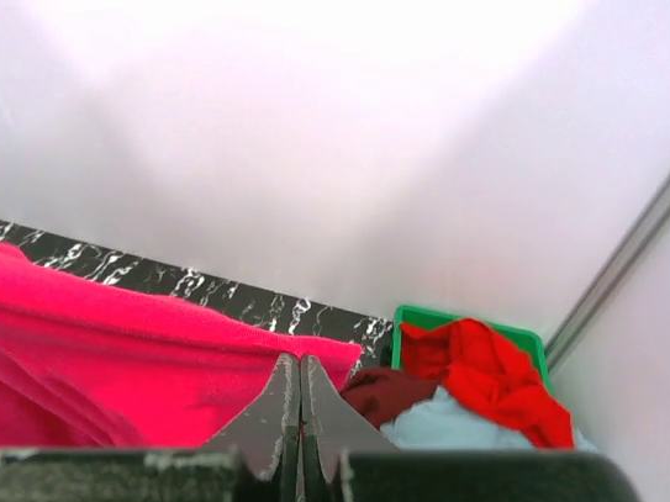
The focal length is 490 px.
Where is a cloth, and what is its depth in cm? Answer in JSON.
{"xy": [480, 366], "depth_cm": 68.1}
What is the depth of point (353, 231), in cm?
76.7
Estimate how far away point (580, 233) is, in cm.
67.1
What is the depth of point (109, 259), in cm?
91.9
